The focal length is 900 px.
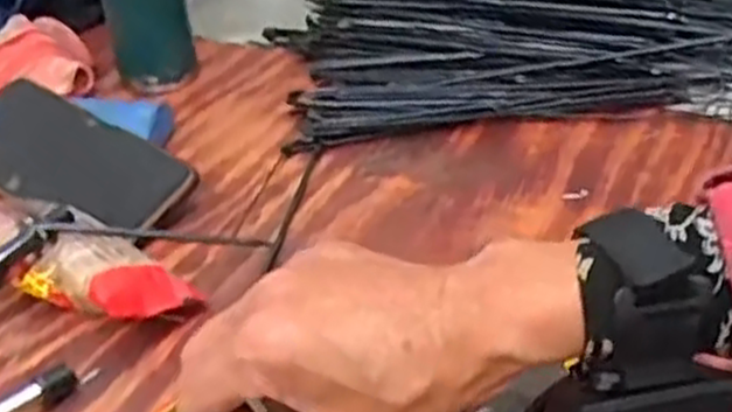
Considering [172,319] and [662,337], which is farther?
[172,319]

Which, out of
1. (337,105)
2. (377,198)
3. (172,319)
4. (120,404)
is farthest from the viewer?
(337,105)

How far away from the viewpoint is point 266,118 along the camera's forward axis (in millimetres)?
649

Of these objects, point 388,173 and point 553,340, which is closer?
point 553,340

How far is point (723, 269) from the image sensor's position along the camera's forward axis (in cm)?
30.6

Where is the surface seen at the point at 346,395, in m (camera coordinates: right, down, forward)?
(-0.007, 0.067, 0.323)

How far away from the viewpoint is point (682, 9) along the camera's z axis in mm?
667

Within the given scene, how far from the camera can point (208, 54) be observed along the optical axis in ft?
2.460

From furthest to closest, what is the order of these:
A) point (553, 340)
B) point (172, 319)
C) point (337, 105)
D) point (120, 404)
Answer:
point (337, 105)
point (172, 319)
point (120, 404)
point (553, 340)

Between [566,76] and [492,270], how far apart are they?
0.353m

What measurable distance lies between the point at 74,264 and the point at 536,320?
25.1 centimetres

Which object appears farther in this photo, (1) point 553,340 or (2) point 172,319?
(2) point 172,319

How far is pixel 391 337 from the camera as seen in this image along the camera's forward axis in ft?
1.051

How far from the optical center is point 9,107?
602 millimetres

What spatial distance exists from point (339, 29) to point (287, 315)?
425mm

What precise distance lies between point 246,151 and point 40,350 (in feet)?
0.671

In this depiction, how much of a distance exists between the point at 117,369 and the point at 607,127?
352 millimetres

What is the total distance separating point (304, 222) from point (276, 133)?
10.6cm

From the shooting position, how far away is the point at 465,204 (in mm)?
537

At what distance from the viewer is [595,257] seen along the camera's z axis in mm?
315

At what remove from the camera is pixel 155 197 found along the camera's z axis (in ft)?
1.774

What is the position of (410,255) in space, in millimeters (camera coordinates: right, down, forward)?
(26, 28, 520)

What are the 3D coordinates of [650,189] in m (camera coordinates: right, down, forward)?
(0.175, -0.010, 0.550)
